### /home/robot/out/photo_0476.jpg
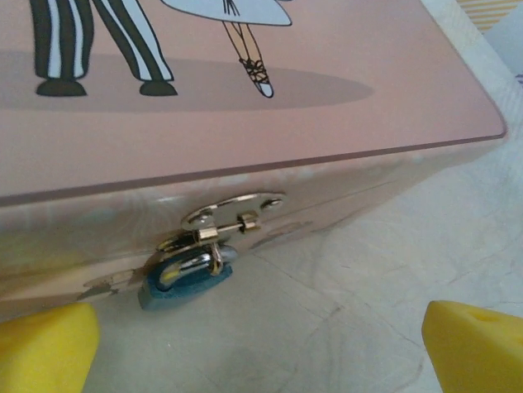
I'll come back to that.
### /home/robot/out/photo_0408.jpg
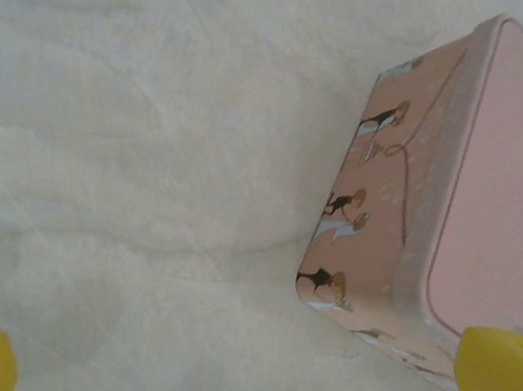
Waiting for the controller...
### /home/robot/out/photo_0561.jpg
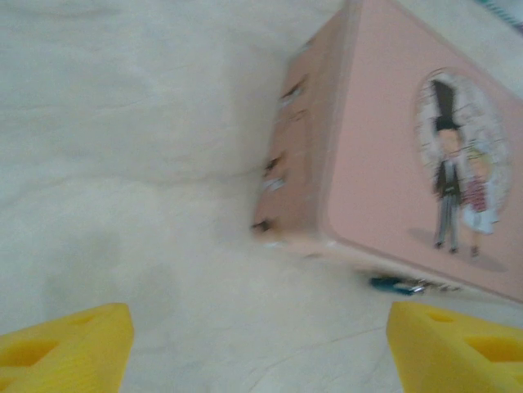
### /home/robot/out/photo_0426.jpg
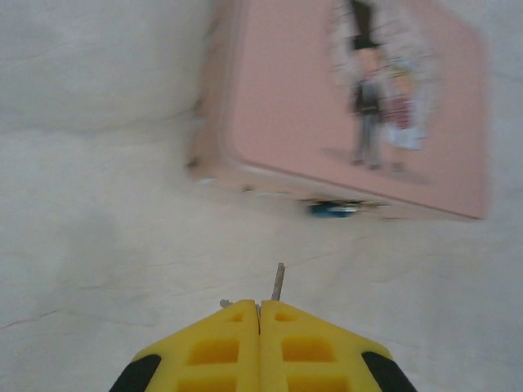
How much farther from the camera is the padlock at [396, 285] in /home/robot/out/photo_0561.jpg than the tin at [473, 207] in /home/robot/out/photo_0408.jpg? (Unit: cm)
4.2
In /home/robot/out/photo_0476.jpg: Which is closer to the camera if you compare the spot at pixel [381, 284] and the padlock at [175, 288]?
padlock at [175, 288]
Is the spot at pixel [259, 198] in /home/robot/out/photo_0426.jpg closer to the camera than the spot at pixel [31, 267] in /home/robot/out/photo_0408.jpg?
no
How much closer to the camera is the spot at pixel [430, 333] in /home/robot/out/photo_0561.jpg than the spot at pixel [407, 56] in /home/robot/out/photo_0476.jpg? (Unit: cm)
3.6
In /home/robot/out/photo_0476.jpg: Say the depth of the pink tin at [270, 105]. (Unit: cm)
6.7
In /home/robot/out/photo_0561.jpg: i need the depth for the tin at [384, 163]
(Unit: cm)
19.2
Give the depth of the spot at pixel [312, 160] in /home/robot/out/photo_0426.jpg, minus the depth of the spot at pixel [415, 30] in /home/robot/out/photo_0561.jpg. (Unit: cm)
-3.3
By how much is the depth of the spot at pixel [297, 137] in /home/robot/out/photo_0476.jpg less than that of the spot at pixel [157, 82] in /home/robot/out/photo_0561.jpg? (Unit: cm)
15.9
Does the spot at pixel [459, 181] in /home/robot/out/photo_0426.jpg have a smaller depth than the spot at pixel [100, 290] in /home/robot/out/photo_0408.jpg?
no
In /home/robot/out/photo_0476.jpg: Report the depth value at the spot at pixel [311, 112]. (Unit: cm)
7.2
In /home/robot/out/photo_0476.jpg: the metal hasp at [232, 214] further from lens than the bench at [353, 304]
no
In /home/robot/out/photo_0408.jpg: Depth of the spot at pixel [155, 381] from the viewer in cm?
20.2
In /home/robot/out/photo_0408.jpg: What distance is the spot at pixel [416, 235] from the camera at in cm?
19.7
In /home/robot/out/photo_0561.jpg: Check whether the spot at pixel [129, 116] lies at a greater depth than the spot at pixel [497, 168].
no
